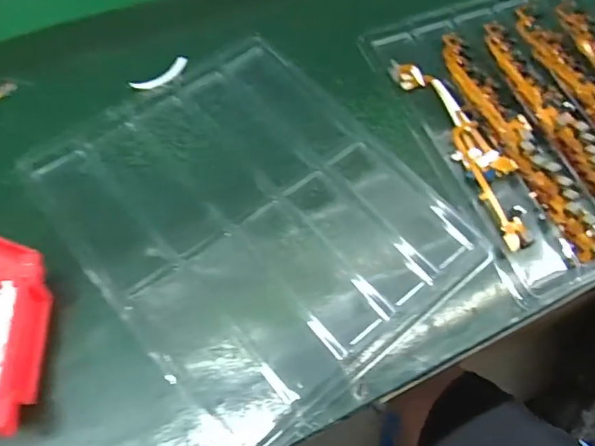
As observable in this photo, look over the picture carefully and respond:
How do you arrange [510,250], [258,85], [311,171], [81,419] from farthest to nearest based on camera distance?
[258,85], [311,171], [510,250], [81,419]

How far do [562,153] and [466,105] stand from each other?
0.279ft

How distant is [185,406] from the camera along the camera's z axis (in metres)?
0.302

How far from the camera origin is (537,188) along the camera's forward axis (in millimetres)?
378

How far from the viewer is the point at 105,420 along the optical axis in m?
0.303

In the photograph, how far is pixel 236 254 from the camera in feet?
1.155

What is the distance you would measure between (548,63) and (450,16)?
98mm

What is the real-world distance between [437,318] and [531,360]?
2.527 ft

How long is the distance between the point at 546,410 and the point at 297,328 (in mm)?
867

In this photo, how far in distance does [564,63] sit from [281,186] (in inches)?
10.97

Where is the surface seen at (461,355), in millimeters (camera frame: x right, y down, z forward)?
(110, 88, 323)

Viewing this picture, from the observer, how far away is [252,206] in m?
0.372

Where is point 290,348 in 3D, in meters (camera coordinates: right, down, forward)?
(-0.004, 0.081, 0.319)

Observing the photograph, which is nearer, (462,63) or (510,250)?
(510,250)

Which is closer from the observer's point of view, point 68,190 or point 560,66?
point 68,190

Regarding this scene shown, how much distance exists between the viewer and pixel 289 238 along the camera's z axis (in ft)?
1.179

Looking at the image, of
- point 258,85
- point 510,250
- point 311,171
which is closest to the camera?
point 510,250

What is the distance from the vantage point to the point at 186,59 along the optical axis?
0.439m

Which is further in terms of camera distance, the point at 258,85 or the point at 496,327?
the point at 258,85

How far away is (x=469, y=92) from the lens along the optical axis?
41.9 cm

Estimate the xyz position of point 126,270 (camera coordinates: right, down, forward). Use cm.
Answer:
(-11.2, 3.2, 34.5)

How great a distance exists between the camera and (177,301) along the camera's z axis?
0.334 metres

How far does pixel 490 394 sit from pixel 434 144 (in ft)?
1.009
